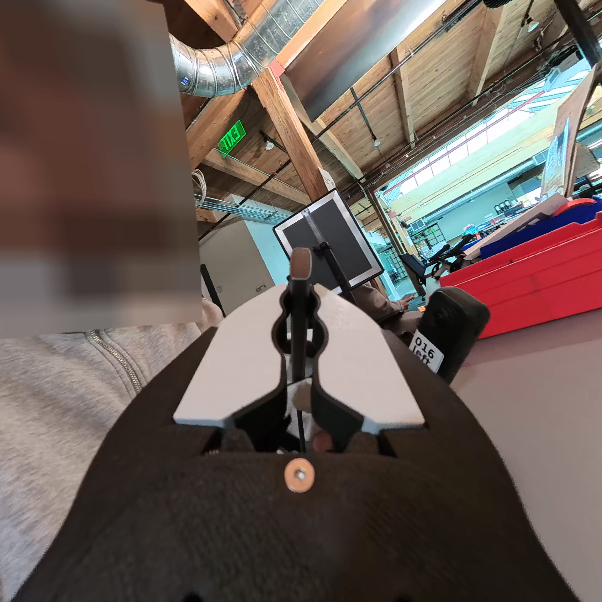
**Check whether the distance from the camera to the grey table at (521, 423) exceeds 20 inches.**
no

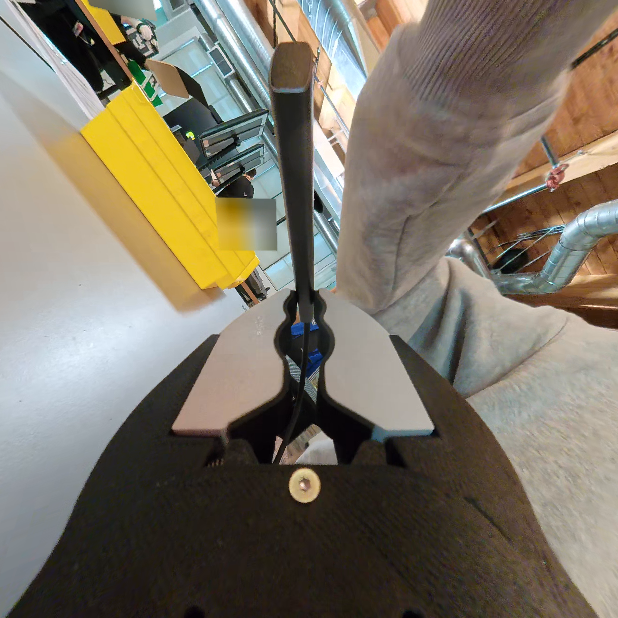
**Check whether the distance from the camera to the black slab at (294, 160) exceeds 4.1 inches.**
no

